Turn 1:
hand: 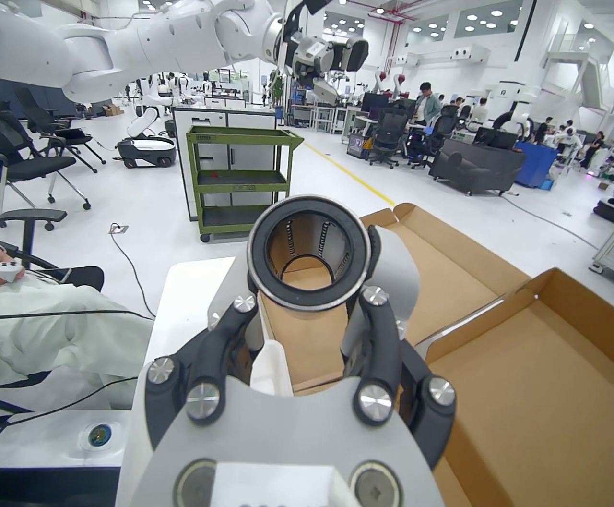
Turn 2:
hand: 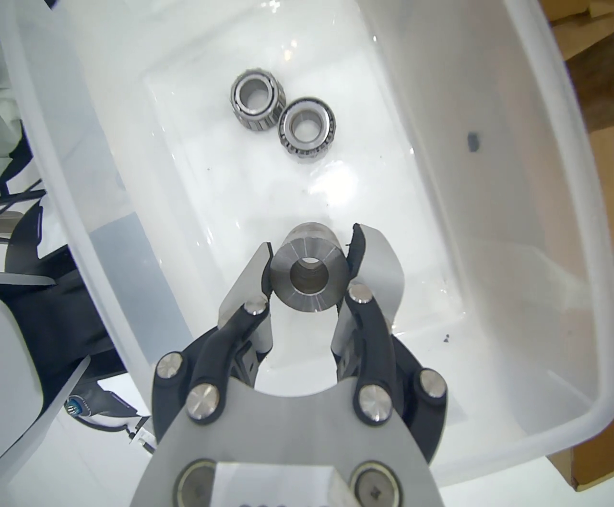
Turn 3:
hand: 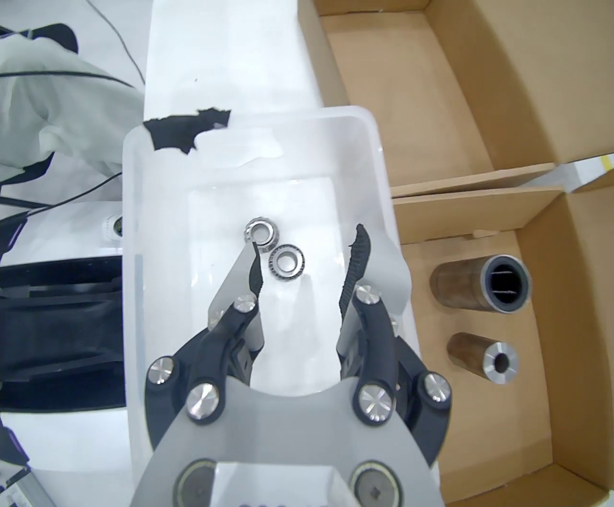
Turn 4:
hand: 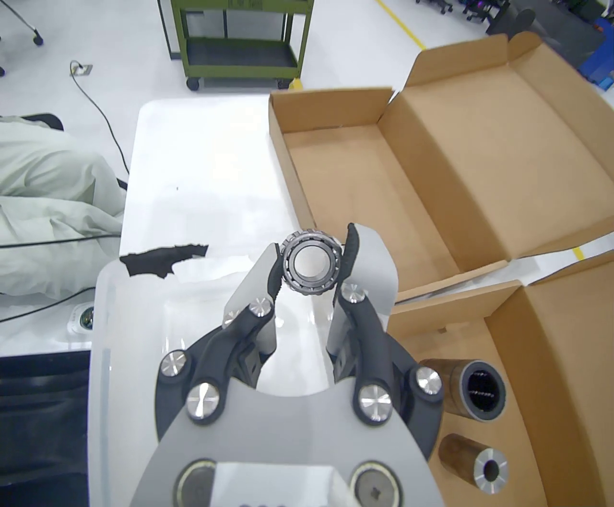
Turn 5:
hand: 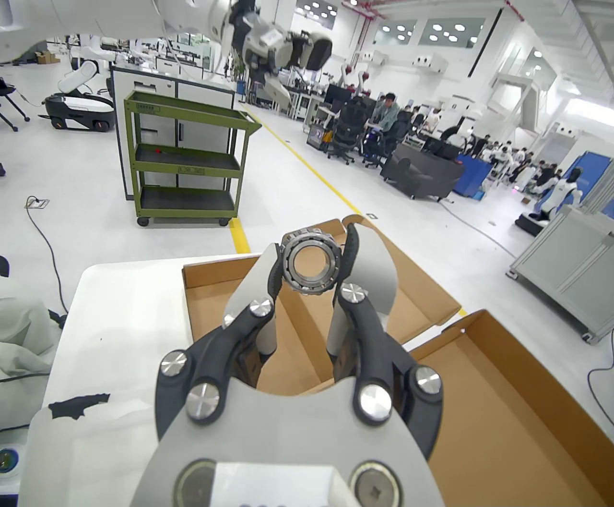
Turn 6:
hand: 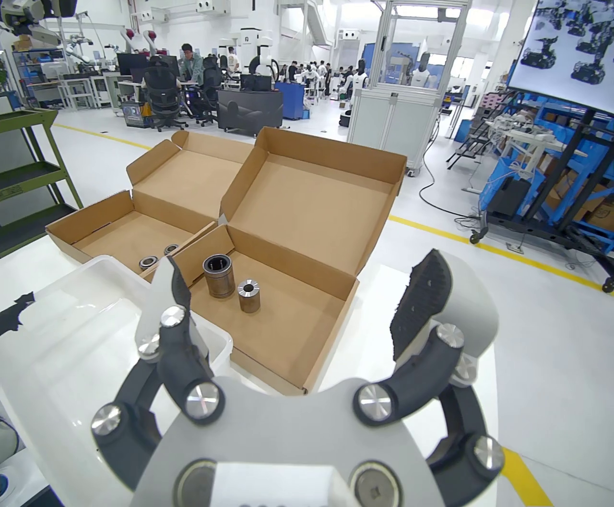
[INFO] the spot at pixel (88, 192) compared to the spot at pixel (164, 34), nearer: The spot at pixel (88, 192)
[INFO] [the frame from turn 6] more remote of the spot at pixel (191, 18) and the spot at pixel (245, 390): The spot at pixel (191, 18)
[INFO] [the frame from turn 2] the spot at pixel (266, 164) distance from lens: 0.6 ft
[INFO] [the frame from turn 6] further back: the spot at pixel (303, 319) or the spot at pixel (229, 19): The spot at pixel (229, 19)
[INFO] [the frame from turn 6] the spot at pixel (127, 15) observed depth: 15.0 ft
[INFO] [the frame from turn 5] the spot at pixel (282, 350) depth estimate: 1.5 ft
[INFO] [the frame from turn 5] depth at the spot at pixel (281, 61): 1.1 ft
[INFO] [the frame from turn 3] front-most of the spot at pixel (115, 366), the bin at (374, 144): The bin at (374, 144)
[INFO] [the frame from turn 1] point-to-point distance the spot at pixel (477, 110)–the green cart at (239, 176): 9.6 ft
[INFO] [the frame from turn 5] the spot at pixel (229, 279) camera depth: 1.8 ft
